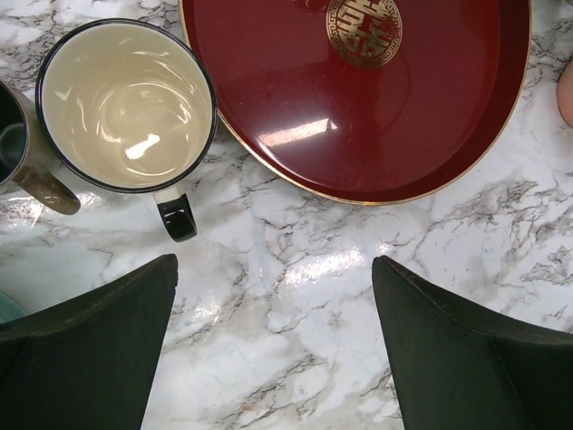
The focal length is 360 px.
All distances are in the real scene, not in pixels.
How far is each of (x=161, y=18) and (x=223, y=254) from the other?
0.185 metres

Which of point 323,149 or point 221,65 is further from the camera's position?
point 323,149

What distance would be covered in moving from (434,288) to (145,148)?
0.759ft

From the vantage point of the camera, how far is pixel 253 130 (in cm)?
28.2

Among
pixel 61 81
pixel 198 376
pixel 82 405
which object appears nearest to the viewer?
pixel 82 405

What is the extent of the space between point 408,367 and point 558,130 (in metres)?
0.380

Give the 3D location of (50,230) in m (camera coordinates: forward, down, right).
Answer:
(0.257, 0.012, -0.172)

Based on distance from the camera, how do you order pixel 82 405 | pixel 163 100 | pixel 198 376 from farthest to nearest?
pixel 198 376, pixel 163 100, pixel 82 405

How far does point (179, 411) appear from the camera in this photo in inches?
11.32

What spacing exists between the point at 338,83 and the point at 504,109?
156mm

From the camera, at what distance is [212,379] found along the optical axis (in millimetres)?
293

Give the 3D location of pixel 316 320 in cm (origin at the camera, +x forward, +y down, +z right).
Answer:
(31.2, 9.3, 2.7)

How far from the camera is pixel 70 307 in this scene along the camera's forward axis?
0.298 feet

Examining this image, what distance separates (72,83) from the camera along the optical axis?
0.612ft

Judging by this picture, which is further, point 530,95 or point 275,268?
point 530,95

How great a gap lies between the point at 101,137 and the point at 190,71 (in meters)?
0.101

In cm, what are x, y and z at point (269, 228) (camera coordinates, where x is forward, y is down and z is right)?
(29.6, 1.1, -1.4)

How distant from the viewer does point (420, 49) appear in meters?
0.314

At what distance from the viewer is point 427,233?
0.333 metres

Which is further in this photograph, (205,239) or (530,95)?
(530,95)

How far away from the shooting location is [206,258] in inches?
11.22

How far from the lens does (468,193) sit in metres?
0.341

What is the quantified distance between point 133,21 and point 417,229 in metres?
0.274
